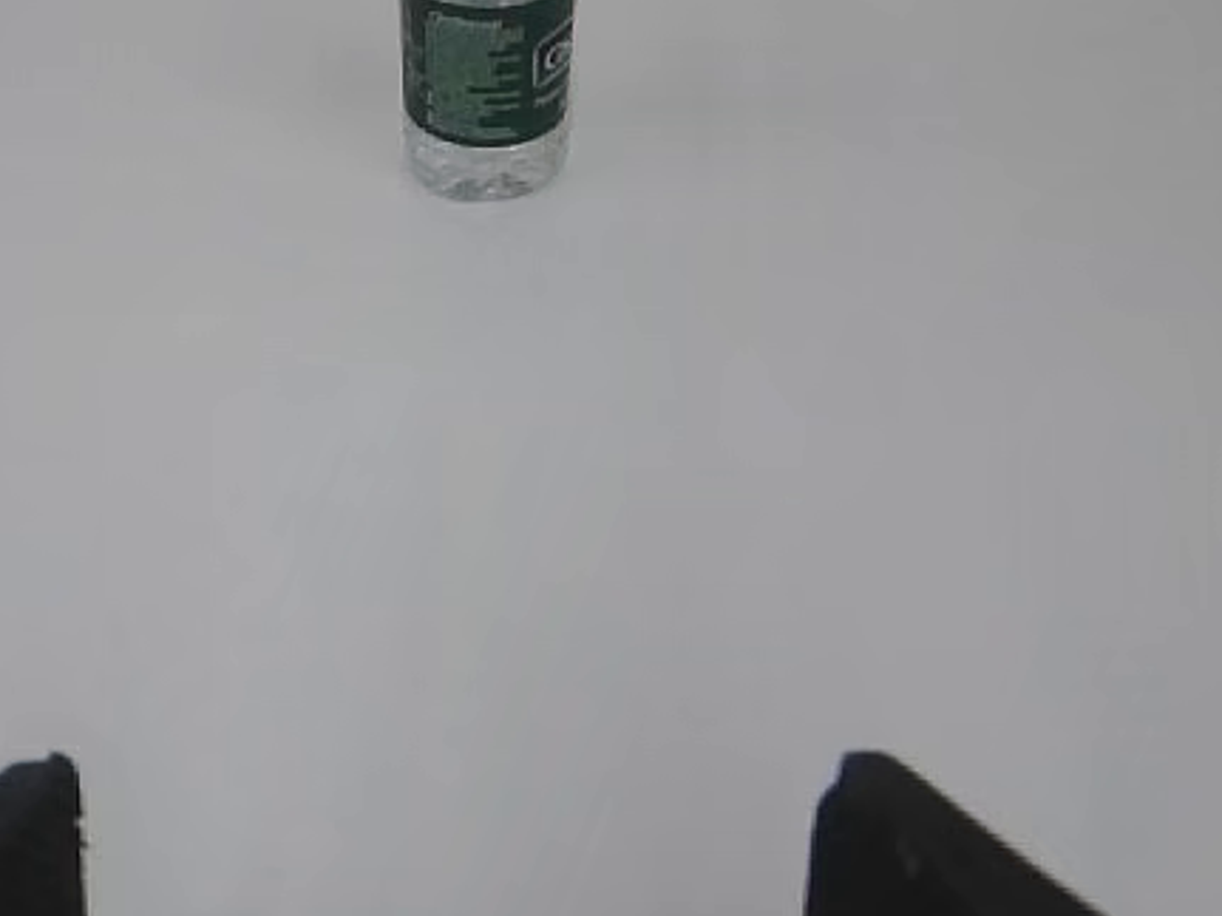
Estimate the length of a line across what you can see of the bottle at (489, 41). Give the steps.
True size ≈ 5.6 cm
Opposite edges: (404, 41), (571, 41)
Size in the image = 571 - 404 = 167 px
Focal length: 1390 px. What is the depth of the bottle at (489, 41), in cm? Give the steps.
Depth = focal length × true size / size in the image = 1390 × 5.6 / 167 = 46.6 cm
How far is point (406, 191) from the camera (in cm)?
51.3
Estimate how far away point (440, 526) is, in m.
0.418
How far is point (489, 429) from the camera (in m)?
0.443
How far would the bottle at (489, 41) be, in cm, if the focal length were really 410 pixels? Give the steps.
Depth = focal length × true size / size in the image = 410 × 5.6 / 167 = 13.7 cm
